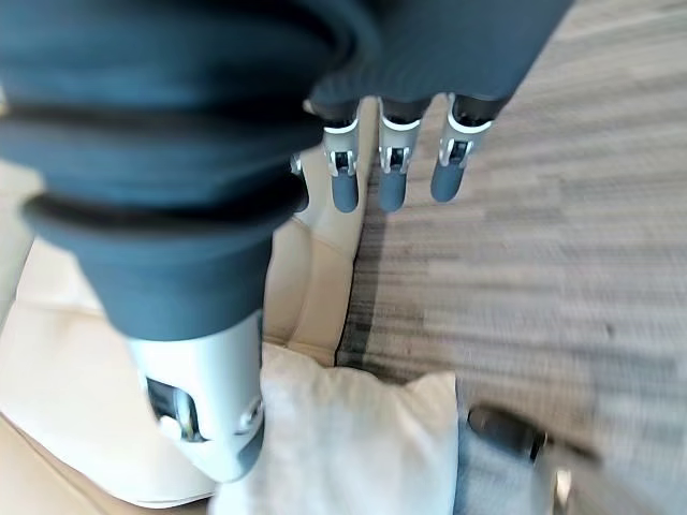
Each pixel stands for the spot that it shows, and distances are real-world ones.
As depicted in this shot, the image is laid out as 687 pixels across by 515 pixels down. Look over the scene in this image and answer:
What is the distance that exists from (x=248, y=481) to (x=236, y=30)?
0.407m

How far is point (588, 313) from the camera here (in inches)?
21.43

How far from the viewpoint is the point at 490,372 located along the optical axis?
58.2 cm

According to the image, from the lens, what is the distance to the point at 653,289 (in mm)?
514

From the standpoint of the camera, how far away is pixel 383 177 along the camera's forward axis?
7.07 inches

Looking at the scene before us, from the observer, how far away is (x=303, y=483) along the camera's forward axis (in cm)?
37.4

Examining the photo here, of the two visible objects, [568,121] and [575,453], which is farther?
[568,121]

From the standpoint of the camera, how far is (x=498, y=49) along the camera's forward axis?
6.6 cm

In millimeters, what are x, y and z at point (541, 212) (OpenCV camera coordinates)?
(386, -109, 621)

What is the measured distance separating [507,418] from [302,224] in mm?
449

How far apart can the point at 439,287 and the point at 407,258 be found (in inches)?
3.65

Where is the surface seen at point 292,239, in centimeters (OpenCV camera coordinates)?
(-5.6, -5.3, 53.3)

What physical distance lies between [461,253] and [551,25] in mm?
639

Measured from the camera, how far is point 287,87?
52 mm

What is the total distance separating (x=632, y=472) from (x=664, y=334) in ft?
0.661

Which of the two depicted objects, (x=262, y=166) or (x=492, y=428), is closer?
(x=262, y=166)

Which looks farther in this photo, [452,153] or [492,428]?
[492,428]

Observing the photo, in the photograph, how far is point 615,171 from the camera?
584 mm

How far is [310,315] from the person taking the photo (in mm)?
577

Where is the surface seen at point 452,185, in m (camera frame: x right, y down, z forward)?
(0.062, -0.044, 0.171)

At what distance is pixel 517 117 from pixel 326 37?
2.611ft

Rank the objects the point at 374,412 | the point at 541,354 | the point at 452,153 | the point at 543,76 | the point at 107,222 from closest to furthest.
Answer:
the point at 107,222 → the point at 452,153 → the point at 374,412 → the point at 541,354 → the point at 543,76

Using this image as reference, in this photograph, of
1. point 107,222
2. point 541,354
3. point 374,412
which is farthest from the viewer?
point 541,354
